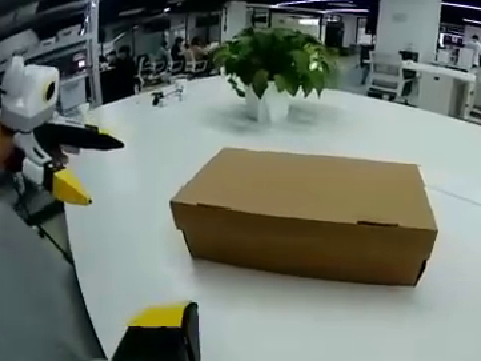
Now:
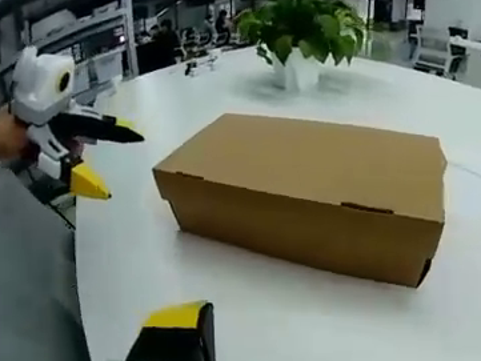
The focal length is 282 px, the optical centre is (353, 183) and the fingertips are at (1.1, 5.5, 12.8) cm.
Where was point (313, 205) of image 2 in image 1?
[329, 225]
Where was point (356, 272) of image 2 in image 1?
[361, 279]
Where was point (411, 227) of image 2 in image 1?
[410, 236]
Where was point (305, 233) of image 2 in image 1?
[320, 250]
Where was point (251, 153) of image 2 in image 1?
[264, 186]
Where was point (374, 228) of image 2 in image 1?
[382, 240]
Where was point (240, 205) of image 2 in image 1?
[257, 231]
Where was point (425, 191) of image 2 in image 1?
[416, 207]
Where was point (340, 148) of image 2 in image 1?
[341, 178]
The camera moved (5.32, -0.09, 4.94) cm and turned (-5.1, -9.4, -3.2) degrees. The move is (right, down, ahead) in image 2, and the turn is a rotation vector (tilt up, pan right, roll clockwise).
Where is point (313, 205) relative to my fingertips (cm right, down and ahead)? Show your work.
In image 1: (329, 225)
Lens distortion: small
Without the rotation = (329, 225) rotated by (5.1, 9.4, 3.2) degrees = (374, 199)
Parallax in x = 374 − 313 = 61 px
Pixels from centre = 374 − 353 = 21 px
Depth = (focal length × move right − pixels from centre × move ahead) ÷ parallax = (282 × 5.32 − 21 × 4.94) ÷ 61 = (1500.24 − 103.74) ÷ 61 = 1396.5 ÷ 61 = 22.9 cm
Right of the camera = (x − centre x) × depth ÷ focal length = (313 − 353) × 22.9 ÷ 282 = -3.2 cm
Down from the camera = (y − centre y) × depth ÷ focal length = (205 − 183) × 22.9 ÷ 282 = 1.8 cm
Offset = (right, down, depth) − fingertips = (-3.2, 1.8, 22.9) − (1.1, 5.5, 12.8) = (-4.3, -3.7, 10.1) cm
Would the fingertips close on that exact spot? no
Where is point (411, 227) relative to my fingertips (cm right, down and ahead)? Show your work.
In image 1: (410, 236)
Lens distortion: small
Without the rotation = (410, 236) rotated by (5.1, 9.4, 3.2) degrees = (457, 217)
Parallax in x = 457 − 411 = 46 px
Pixels from centre = 457 − 353 = 104 px
Depth = (focal length × move right − pixels from centre × move ahead) ÷ parallax = (282 × 5.32 − 104 × 4.94) ÷ 46 = (1500.24 − 513.76) ÷ 46 = 986.48 ÷ 46 = 21.4 cm
Right of the camera = (x − centre x) × depth ÷ focal length = (411 − 353) × 21.4 ÷ 282 = 4.4 cm
Down from the camera = (y − centre y) × depth ÷ focal length = (227 − 183) × 21.4 ÷ 282 = 3.3 cm
Offset = (right, down, depth) − fingertips = (4.4, 3.3, 21.4) − (1.1, 5.5, 12.8) = (3.3, -2.2, 8.6) cm
Would the fingertips close on that exact spot? no
